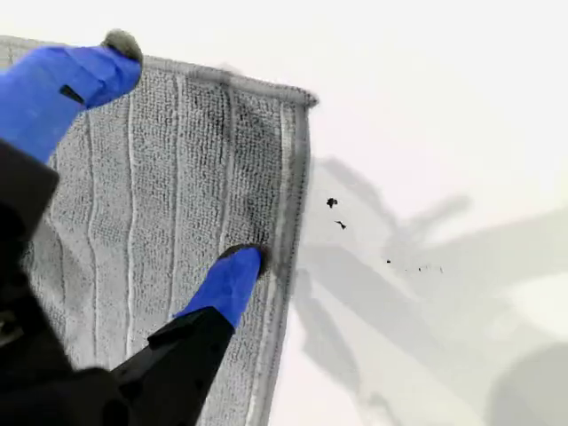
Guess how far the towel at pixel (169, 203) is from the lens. 16 centimeters
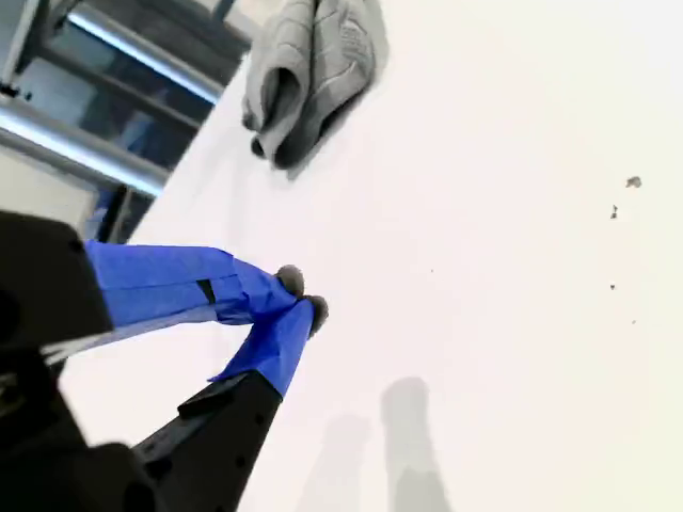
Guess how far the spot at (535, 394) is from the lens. 10 centimeters
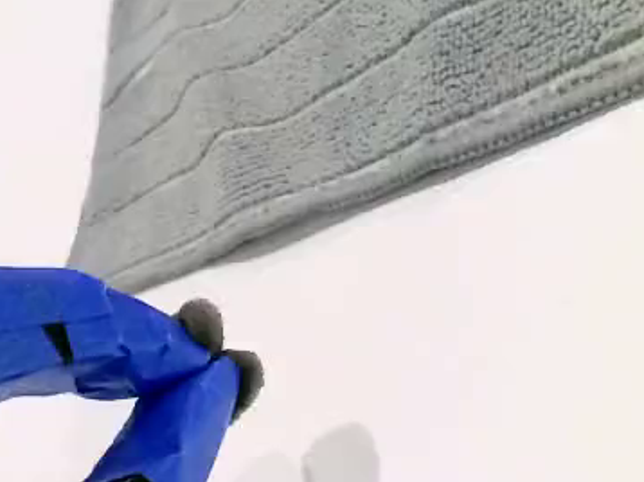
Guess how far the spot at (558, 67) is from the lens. 14 centimeters
